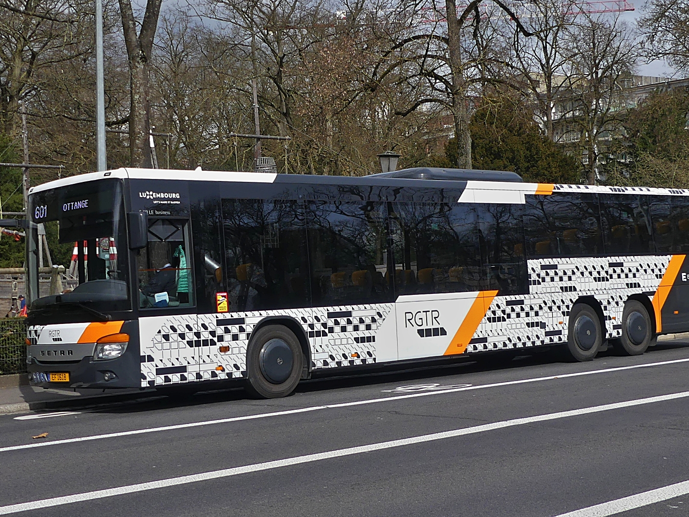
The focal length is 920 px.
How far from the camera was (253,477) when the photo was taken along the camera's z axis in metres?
7.26

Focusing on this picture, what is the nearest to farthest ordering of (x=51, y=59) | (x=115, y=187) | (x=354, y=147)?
(x=115, y=187) < (x=354, y=147) < (x=51, y=59)

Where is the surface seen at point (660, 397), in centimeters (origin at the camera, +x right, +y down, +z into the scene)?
(381, 168, 1107)

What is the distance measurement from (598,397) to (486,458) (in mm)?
4054

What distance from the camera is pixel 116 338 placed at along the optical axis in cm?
1140

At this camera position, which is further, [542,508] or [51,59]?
[51,59]

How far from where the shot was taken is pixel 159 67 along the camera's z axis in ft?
139

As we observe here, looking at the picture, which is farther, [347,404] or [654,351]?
[654,351]

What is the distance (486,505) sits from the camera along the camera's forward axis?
6163mm

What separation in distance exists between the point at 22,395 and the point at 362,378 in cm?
541

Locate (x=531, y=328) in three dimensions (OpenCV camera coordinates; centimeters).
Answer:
(322, 120, 1587)

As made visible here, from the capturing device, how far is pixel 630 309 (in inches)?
696

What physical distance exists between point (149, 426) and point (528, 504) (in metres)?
5.56

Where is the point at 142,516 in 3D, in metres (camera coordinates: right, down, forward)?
(-1.34, 1.72, 6.15)

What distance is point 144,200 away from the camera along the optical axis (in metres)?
11.7

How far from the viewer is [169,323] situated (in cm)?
1176

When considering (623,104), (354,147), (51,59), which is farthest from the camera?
(623,104)

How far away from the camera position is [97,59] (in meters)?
17.4

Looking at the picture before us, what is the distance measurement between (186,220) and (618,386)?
619cm

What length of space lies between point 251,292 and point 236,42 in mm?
32558

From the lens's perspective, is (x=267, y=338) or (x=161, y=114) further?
(x=161, y=114)

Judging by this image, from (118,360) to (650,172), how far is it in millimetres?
31283

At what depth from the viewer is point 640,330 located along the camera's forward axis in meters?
17.7
